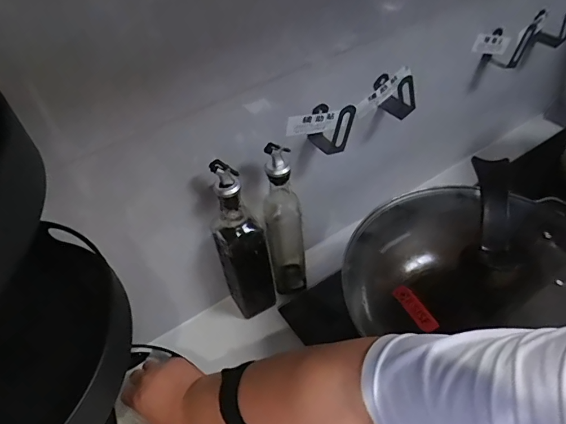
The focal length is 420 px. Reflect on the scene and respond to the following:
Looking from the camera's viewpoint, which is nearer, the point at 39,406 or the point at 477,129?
the point at 39,406

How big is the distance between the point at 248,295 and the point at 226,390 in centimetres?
21.7

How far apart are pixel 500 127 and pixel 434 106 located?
0.634 ft

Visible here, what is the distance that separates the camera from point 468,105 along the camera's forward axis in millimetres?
895

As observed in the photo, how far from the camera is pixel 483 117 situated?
950 mm

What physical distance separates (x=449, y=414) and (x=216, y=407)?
25.5cm

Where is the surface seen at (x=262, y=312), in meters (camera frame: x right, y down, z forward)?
(-0.034, 0.163, 0.686)

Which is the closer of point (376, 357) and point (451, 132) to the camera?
point (376, 357)

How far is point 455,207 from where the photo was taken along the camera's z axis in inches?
24.02

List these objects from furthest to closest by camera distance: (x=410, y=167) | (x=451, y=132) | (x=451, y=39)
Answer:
(x=410, y=167), (x=451, y=132), (x=451, y=39)

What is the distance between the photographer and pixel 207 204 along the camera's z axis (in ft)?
1.89

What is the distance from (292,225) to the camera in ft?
2.03

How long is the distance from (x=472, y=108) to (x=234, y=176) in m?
0.64

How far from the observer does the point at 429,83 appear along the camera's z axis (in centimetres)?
86.0

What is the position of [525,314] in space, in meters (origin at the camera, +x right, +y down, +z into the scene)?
(0.368, 0.156, 0.639)

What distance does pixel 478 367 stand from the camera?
261 millimetres

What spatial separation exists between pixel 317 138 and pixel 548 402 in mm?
445

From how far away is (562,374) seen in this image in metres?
0.22

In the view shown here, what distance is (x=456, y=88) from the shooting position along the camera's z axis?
2.737ft

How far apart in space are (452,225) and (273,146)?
29.1 centimetres

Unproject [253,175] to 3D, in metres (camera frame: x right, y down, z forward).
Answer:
(-0.041, -0.051, 0.590)

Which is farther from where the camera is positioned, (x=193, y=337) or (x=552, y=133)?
(x=552, y=133)

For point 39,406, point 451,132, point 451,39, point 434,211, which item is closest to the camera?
point 39,406
